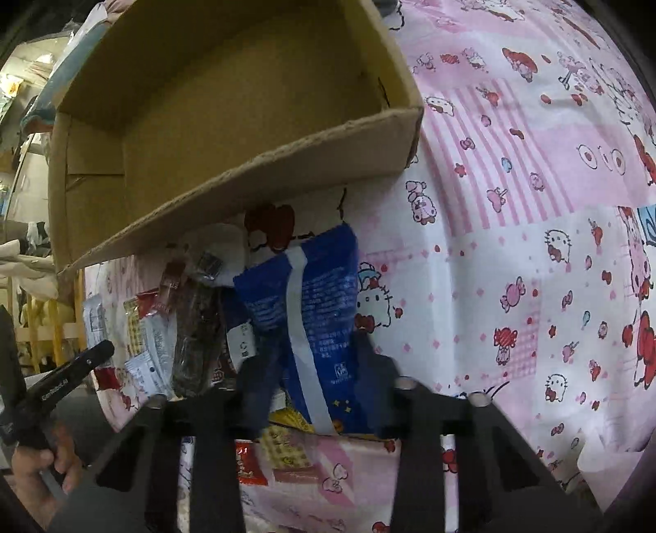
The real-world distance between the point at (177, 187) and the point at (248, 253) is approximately 9.4 cm.
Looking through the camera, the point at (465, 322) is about 11.1 cm away.
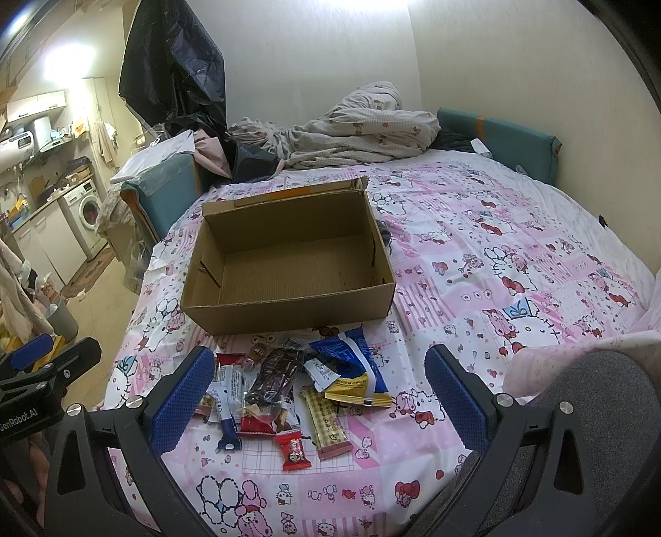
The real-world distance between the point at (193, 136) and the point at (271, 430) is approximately 120.2 cm.
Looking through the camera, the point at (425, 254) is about 44.4 cm away.
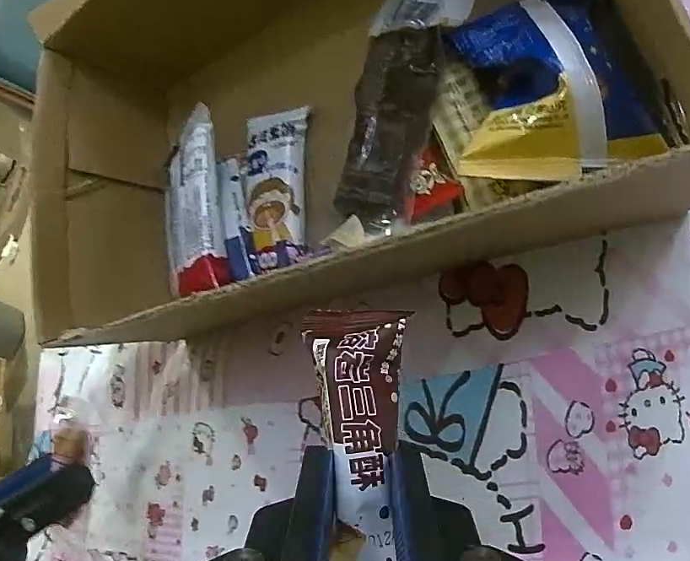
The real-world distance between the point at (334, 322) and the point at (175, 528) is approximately 19.4 cm.
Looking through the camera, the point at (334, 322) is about 13.5 cm away.
